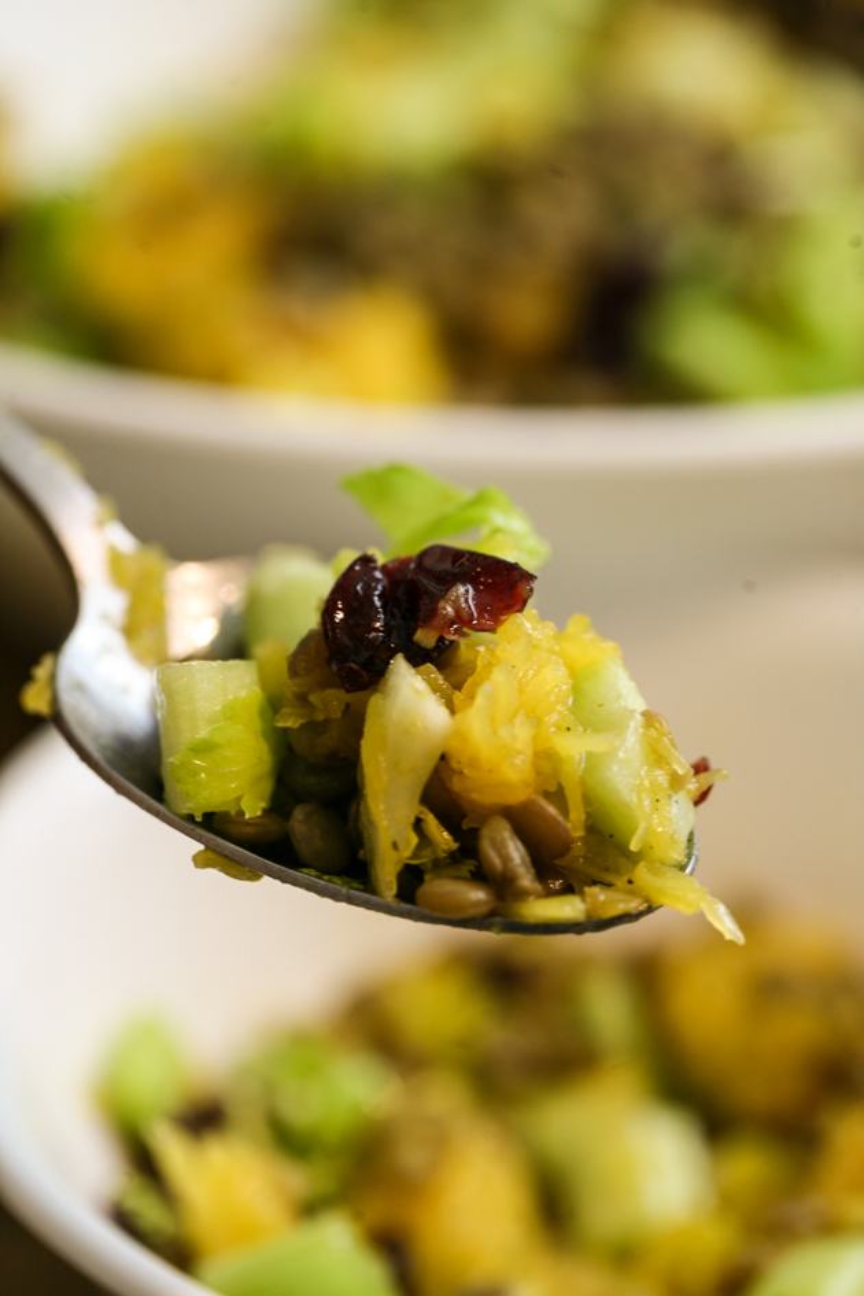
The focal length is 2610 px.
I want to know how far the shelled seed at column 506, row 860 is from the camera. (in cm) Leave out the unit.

21.8

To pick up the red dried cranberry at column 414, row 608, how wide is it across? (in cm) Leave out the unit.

0.9

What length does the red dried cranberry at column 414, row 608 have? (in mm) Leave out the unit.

18

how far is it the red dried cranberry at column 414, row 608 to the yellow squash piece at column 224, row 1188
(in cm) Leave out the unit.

8.2

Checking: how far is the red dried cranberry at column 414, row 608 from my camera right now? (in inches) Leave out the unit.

8.8

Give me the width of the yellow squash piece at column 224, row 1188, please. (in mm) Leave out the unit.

17

